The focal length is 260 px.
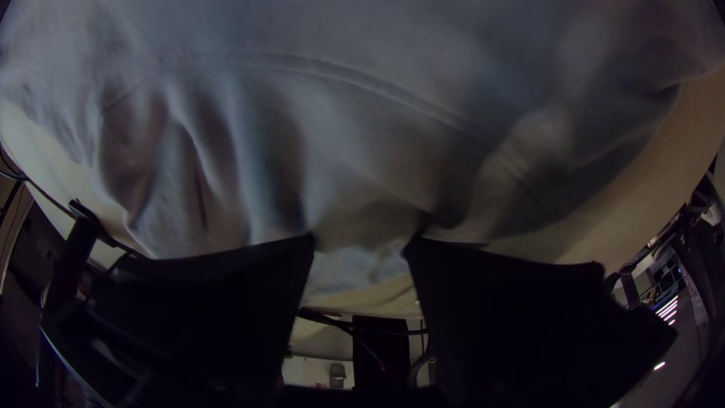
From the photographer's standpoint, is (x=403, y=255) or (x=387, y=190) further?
(x=403, y=255)

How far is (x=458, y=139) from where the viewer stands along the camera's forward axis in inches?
2.75

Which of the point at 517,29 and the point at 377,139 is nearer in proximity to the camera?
the point at 517,29

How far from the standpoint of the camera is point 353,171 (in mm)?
80

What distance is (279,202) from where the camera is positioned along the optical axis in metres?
0.09

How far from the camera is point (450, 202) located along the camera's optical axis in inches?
3.51

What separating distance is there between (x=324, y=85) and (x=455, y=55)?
0.03m

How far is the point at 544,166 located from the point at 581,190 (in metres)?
0.04

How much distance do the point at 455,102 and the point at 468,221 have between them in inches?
2.18

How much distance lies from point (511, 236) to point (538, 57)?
8.8cm

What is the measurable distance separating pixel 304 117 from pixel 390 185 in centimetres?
3.5

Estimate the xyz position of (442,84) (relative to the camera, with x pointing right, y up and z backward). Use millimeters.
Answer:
(20, 21, -58)

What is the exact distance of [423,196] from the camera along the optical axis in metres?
0.09

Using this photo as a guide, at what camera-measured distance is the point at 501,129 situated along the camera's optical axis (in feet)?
0.22

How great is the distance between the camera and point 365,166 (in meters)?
0.08

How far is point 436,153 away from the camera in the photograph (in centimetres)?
7.4

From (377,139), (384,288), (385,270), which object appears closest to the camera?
(377,139)

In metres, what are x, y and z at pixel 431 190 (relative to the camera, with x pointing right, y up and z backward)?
(0.024, -0.006, -0.085)

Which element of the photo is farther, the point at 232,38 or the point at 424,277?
the point at 424,277

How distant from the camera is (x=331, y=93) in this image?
62 mm

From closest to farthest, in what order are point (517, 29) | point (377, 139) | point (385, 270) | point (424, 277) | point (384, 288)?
point (517, 29)
point (377, 139)
point (424, 277)
point (385, 270)
point (384, 288)

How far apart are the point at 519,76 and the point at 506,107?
1.0 cm

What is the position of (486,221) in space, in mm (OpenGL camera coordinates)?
(52, -20, -98)
